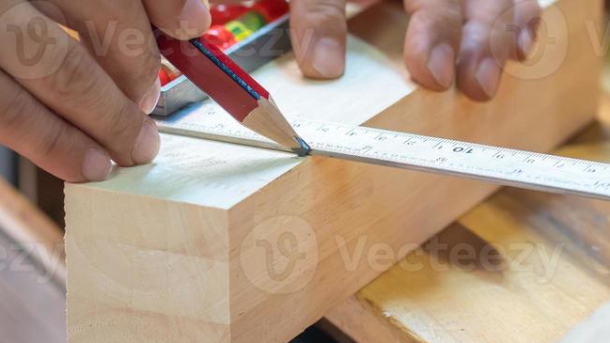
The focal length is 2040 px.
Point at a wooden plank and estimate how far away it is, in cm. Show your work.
Pixel: (290, 214)
Edges: (70, 335), (597, 23)
Span in the image = sqrt((597 - 70)**2 + (335 - 23)**2) = 612 px
Actual span ~ 16.3 cm
Distance from the camera = focal length * actual span / span in the image = 2040 * 16.3 / 612 = 54.3 cm
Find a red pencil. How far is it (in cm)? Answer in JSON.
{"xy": [170, 48], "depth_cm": 56.0}
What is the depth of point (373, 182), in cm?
57.2
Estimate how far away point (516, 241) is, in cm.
60.4
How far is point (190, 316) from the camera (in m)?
0.53
